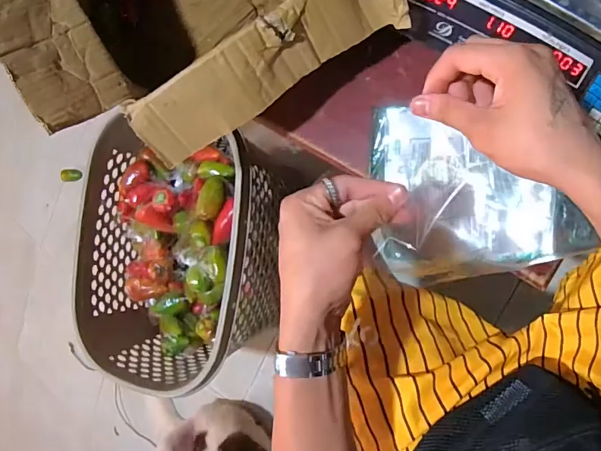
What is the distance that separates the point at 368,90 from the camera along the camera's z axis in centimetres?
55.0

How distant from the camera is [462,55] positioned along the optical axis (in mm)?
288

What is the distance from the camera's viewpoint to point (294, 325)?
348 mm

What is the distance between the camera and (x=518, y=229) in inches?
19.18

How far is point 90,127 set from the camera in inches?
45.93

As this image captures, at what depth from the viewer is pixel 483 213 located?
20.13 inches

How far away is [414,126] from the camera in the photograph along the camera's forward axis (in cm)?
53.3

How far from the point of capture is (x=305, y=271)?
0.345m

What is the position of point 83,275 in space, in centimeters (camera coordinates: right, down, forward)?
(-37.3, 7.7, 73.6)

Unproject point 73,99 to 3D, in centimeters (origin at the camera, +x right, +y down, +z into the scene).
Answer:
(-23.6, -12.7, 42.6)

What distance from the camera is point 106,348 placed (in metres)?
0.737

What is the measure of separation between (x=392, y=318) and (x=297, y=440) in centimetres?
18.5

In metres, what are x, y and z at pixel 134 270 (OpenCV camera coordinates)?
(-0.305, 0.077, 0.819)
